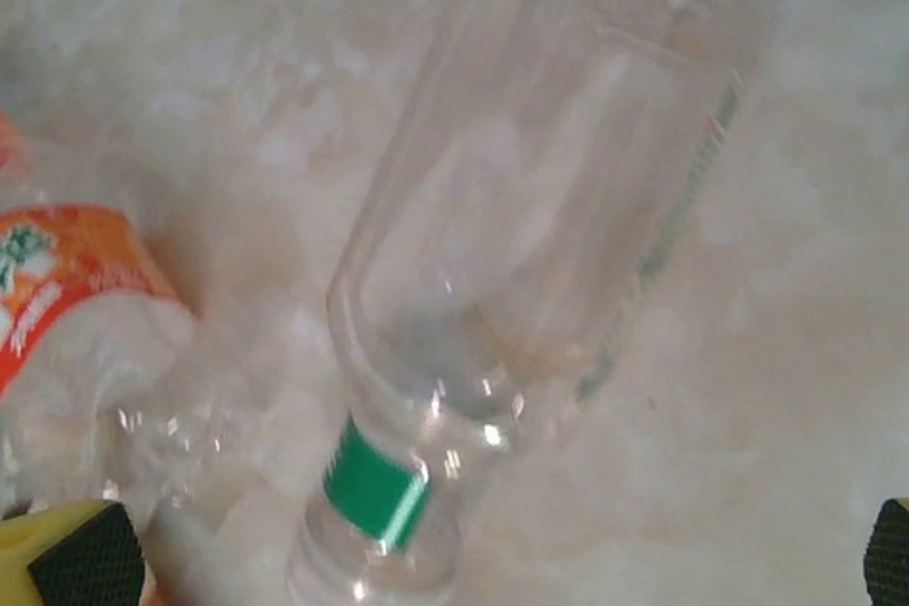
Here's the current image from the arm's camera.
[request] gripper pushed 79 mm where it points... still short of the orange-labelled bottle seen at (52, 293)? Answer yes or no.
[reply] Yes.
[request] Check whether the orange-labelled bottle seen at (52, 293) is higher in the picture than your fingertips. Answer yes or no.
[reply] Yes.
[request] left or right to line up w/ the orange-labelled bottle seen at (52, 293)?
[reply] left
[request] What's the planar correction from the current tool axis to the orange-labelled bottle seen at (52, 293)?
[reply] Left 120 mm, down 24 mm.
